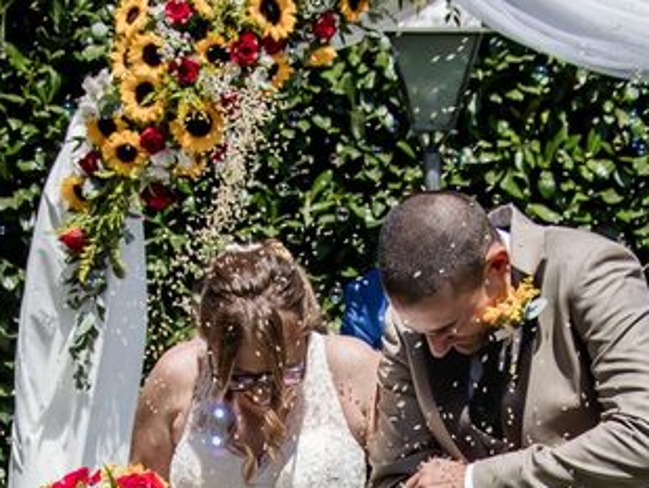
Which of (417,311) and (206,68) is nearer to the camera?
(417,311)

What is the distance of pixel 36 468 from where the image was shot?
6.29 m

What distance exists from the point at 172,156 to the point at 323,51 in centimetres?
70

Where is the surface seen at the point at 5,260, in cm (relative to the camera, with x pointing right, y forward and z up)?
(-148, 767, -8)

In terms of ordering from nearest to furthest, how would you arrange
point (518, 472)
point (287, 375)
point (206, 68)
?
point (518, 472) < point (287, 375) < point (206, 68)

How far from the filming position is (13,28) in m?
7.62

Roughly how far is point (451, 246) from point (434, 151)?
2.91 meters

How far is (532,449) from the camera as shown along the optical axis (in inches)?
132

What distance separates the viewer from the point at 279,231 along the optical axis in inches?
300

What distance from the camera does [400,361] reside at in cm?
375

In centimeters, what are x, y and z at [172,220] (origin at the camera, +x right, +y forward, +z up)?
(-71, 765, 11)

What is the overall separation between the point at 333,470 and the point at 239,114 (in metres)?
1.95

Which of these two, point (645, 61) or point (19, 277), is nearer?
point (645, 61)

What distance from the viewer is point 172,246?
7.64 metres

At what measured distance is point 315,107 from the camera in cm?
758

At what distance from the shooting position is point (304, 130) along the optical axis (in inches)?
299

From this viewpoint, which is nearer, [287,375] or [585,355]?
[585,355]

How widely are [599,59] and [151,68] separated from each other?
1674 millimetres

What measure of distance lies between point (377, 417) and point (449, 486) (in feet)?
1.64

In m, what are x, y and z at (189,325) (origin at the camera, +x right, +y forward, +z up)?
(-0.62, 7.58, -0.38)

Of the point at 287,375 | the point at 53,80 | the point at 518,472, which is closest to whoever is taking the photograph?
the point at 518,472

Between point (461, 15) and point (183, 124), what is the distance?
45.5 inches

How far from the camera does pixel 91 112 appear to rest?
238 inches
